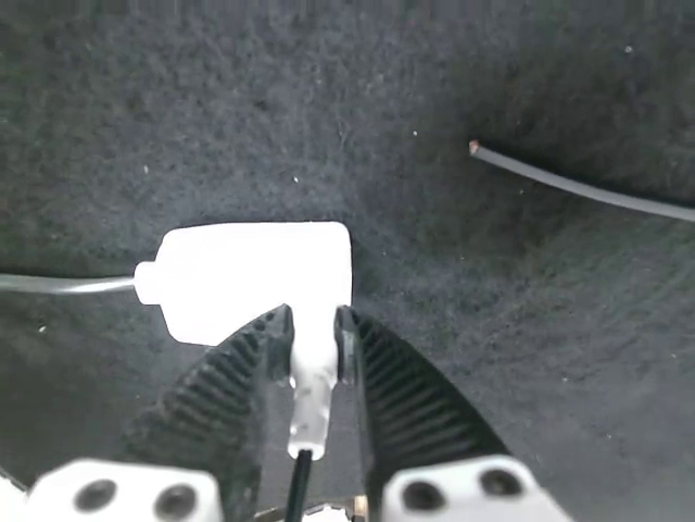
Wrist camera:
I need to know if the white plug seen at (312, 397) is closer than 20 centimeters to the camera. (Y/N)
Y
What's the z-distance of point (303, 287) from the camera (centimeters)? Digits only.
13.0
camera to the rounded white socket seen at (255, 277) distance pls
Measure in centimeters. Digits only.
12.9
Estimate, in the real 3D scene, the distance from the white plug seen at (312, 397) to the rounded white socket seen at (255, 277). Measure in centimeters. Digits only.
3.4
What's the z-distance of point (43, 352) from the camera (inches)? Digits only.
6.6
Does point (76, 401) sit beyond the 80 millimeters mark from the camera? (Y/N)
Y
